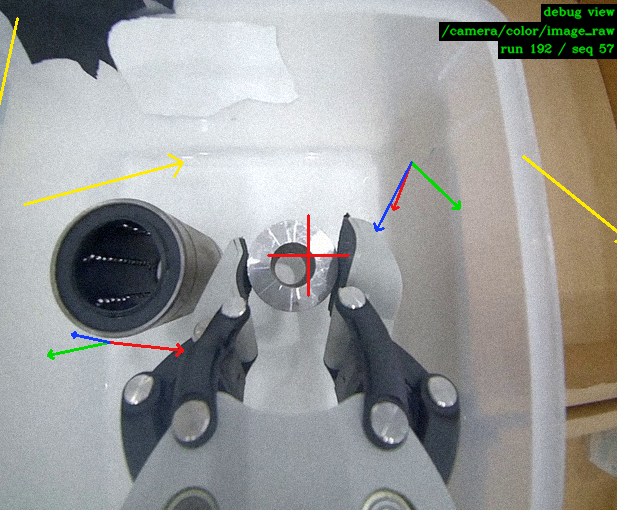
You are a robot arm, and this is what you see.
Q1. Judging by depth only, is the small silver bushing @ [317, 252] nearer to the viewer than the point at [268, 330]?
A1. yes

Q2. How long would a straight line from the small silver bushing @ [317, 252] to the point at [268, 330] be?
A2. 2.9 in

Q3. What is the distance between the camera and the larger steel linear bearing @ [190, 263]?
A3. Approximately 3.9 in.

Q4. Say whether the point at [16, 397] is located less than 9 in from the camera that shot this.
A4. yes

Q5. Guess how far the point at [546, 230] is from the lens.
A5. 3.0 in from the camera.

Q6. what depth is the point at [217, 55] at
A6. Looks like 3.8 in.

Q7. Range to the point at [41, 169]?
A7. Maybe 4.4 in.

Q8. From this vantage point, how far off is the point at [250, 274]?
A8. About 4.4 in.

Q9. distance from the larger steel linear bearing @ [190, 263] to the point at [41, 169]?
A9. approx 3.6 in

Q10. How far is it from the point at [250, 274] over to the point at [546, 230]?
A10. My estimate is 4.1 in.

